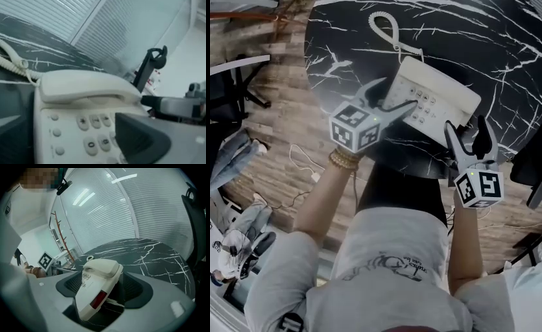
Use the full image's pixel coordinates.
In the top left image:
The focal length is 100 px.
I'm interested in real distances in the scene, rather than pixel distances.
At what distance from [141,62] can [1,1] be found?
1.630m

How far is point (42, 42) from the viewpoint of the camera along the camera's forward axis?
296mm

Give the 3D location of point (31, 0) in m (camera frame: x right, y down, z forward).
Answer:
(-0.316, -0.396, 0.317)

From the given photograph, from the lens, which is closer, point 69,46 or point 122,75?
point 69,46

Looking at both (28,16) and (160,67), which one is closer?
(28,16)

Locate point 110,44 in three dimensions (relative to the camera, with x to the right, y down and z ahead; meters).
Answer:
(0.079, -0.321, 0.890)

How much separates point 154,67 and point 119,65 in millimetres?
413

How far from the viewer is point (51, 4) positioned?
0.394 metres

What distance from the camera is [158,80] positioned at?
4.497 ft

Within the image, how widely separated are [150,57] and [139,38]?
0.400 m

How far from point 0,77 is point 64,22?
1.775ft

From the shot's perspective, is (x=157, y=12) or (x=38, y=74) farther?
(x=157, y=12)

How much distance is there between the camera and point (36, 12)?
37.2 cm

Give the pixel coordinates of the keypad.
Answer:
(97,142)

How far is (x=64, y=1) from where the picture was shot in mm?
426

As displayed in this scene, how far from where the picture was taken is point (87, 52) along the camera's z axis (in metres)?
0.784

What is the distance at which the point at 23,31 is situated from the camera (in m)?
0.242

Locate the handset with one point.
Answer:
[86, 87]

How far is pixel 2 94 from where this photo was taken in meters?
0.089
